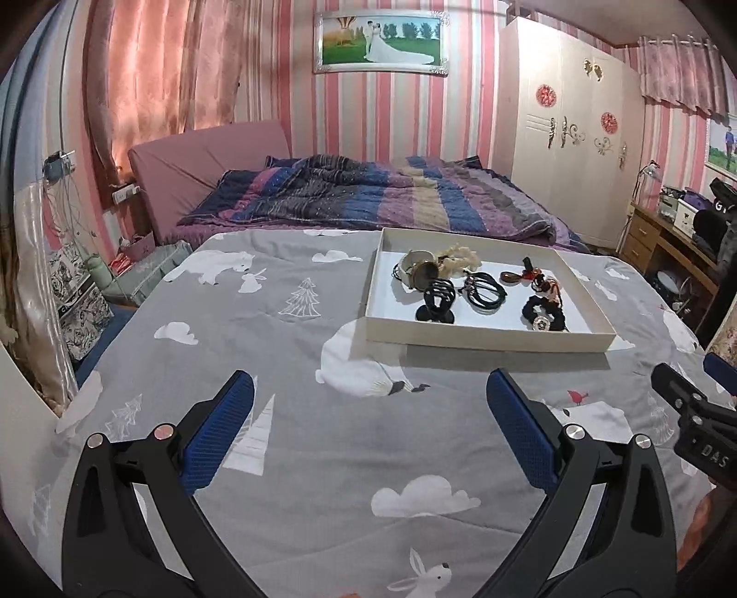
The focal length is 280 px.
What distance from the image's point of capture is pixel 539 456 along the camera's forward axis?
0.062m

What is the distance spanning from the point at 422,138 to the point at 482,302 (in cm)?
277.7

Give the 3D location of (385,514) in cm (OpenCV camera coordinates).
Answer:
(1.2, 16.0, 15.9)

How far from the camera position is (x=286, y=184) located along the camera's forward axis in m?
1.620

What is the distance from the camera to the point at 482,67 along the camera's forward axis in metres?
2.027

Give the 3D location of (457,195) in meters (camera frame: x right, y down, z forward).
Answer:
(0.523, -0.573, 1.548)

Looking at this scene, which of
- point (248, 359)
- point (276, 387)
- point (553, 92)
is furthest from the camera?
point (553, 92)

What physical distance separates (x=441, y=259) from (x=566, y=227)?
1.246 meters

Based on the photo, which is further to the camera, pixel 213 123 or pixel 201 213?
pixel 213 123

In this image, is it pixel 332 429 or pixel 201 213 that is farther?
pixel 201 213

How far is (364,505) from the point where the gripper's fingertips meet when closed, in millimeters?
125

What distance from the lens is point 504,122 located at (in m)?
2.120

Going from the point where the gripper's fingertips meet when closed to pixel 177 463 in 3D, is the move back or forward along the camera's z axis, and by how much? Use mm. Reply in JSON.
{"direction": "back", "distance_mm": 76}

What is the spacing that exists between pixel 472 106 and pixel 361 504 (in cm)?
315.6

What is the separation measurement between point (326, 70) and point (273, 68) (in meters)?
0.600

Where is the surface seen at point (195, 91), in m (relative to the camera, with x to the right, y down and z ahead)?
(-1.126, -1.314, 1.241)

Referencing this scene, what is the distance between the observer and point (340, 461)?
0.196m

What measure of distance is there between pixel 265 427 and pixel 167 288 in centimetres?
30.8

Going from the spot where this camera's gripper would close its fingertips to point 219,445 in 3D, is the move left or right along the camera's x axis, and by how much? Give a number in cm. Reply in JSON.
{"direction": "left", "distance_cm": 4.9}

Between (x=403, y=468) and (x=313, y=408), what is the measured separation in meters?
0.095

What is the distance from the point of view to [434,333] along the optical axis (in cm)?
28.9

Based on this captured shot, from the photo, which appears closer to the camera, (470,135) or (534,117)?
(534,117)

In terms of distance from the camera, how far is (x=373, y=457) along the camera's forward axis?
19.9 cm

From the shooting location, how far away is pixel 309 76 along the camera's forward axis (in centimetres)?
227.6

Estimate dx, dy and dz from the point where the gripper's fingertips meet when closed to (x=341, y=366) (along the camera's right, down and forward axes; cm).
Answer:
(-2.7, 3.9, 14.6)

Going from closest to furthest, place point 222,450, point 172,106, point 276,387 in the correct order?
point 222,450
point 276,387
point 172,106

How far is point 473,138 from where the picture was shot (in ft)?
8.236
